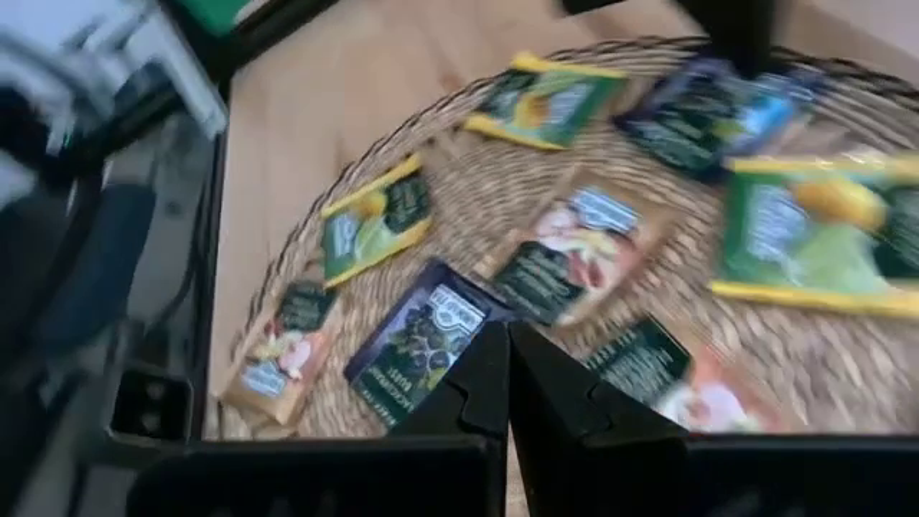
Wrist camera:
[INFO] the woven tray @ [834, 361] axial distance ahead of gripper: 33mm
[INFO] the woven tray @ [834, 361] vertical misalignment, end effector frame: down 27mm
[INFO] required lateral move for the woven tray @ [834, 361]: right
